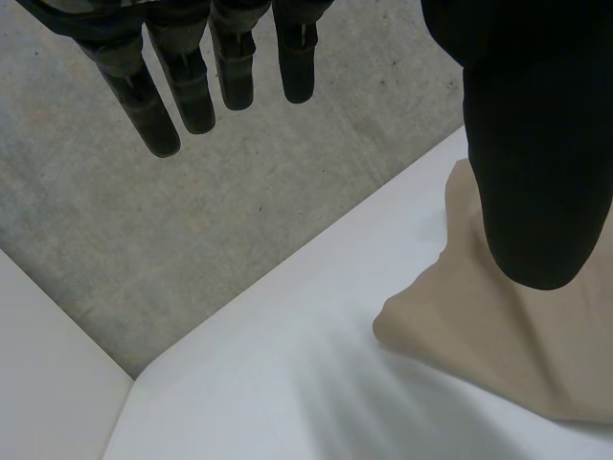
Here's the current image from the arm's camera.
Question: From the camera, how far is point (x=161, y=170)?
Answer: About 24.3 in.

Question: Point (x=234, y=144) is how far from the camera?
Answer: About 24.9 in.

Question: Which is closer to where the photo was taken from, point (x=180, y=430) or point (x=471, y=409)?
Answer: Point (x=471, y=409).

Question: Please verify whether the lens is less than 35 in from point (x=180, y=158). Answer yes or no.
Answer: Yes.

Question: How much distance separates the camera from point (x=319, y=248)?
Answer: About 24.4 in.

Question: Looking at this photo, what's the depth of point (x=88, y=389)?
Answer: About 20.9 in.

